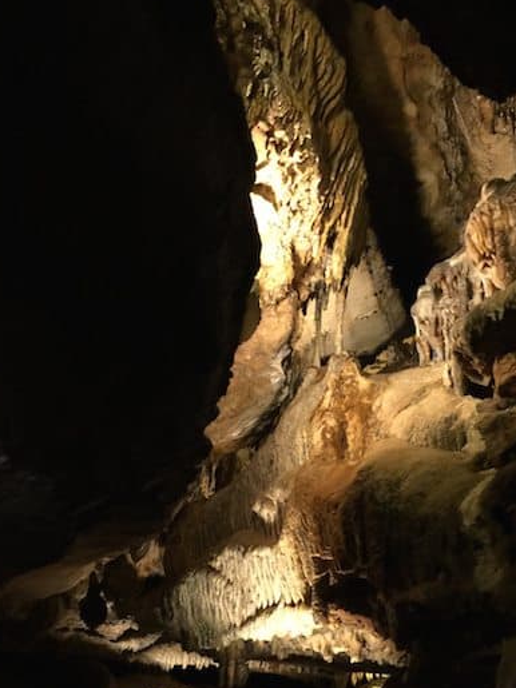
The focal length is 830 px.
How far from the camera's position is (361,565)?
779cm

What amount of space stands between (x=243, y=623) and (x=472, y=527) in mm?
4201

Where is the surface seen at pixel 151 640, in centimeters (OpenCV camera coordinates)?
(-119, 331, 913)

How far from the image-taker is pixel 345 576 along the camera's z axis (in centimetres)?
809

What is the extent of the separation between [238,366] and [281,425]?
1312mm

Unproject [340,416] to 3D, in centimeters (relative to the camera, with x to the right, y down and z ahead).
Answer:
(94, 83, 943)

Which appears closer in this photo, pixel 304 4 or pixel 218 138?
pixel 218 138

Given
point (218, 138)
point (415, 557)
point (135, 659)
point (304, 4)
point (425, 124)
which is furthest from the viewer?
point (425, 124)

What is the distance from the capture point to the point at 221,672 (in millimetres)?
8447

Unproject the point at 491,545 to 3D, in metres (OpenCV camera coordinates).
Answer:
(1.72, 1.49, 5.98)

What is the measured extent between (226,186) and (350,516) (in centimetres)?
520

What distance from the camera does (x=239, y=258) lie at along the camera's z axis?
12.2 feet

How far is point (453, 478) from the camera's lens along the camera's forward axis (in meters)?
7.03

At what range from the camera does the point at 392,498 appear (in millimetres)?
7453

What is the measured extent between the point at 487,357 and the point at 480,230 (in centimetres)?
178

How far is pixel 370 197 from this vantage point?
13.4 m

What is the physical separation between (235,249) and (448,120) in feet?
31.8

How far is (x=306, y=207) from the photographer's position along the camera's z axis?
1116cm

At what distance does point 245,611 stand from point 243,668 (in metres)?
1.28

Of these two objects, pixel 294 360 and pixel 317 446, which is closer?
pixel 317 446

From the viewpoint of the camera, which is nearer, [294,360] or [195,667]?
[195,667]

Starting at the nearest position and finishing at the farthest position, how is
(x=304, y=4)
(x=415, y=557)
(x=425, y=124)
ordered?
(x=415, y=557) < (x=304, y=4) < (x=425, y=124)

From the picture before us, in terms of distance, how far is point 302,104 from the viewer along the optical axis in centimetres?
1061
